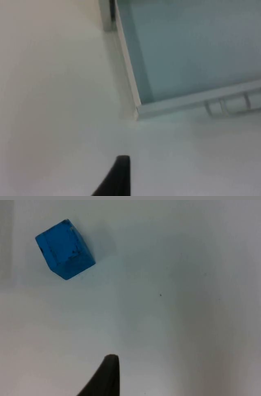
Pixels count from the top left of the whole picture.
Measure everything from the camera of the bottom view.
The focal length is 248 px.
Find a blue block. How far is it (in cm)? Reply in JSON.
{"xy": [65, 249], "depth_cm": 30.4}
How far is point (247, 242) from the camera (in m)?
0.323
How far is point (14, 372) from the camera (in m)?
0.340
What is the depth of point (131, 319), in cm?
32.8
